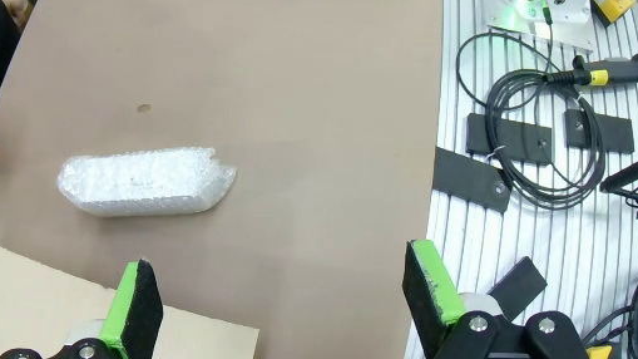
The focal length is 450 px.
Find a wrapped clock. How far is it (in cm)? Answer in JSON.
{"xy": [147, 183], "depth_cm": 44.2}
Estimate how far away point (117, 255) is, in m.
0.500
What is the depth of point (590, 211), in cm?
57.5
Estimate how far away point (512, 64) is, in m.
0.675
